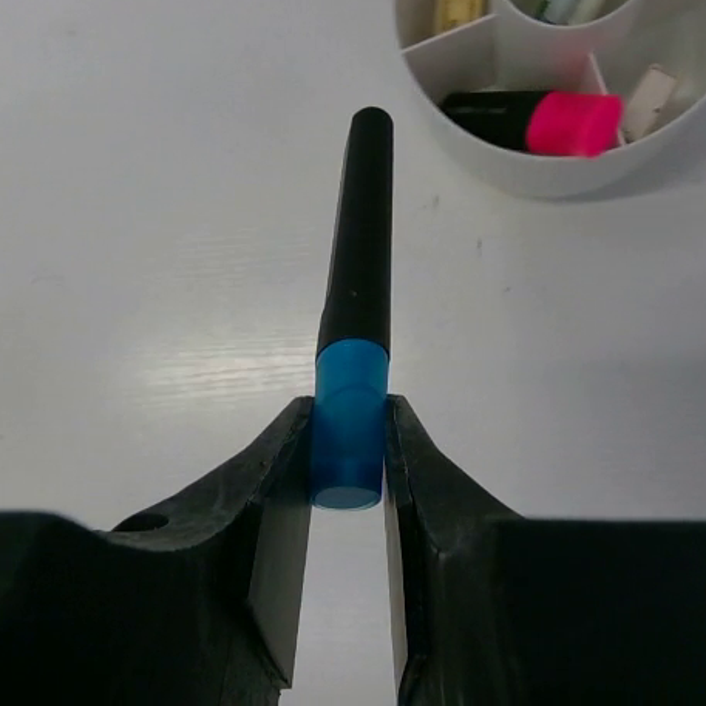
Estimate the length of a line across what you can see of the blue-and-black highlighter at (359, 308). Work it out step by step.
Actual span ≈ 1.5 cm
Edge pixels: (325, 307), (389, 310)
Span in the image = √((389 - 325)² + (310 - 307)²) = 64 px
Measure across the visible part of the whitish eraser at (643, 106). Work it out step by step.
Actual span ≈ 3.5 cm
Edge pixels: (624, 142), (663, 72)
Span in the image = √((663 - 624)² + (142 - 72)²) = 80 px
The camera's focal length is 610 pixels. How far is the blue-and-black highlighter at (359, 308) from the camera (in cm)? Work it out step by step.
Depth = focal length · actual span / span in the image = 610 · 1.5 / 64 = 14.3 cm
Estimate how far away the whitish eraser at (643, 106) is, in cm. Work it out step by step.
Depth = focal length · actual span / span in the image = 610 · 3.5 / 80 = 26.7 cm
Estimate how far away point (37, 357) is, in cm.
40.5
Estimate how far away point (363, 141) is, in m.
0.175
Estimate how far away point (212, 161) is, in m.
0.383
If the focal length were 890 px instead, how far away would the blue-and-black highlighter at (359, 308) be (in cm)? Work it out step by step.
Depth = focal length · actual span / span in the image = 890 · 1.5 / 64 = 20.9 cm
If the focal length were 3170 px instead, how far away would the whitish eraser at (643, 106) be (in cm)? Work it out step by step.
Depth = focal length · actual span / span in the image = 3170 · 3.5 / 80 = 138.7 cm
